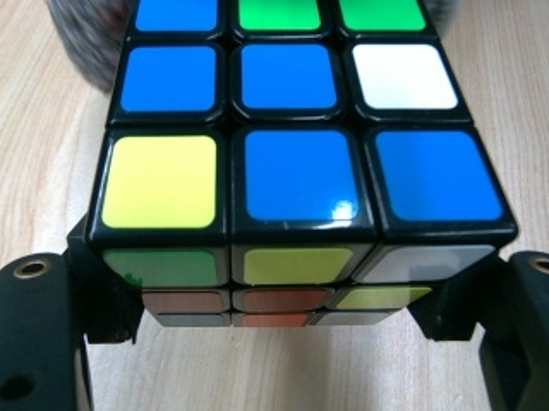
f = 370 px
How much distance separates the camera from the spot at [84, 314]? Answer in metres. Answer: About 0.075 metres from the camera.
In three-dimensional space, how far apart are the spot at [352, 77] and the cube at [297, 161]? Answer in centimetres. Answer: 2.3 centimetres or so.
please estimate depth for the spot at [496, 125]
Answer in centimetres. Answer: Somewhere near 18.3 centimetres.
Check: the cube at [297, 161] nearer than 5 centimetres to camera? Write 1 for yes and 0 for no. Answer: 0
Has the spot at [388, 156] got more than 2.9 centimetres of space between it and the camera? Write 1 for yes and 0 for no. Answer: 1
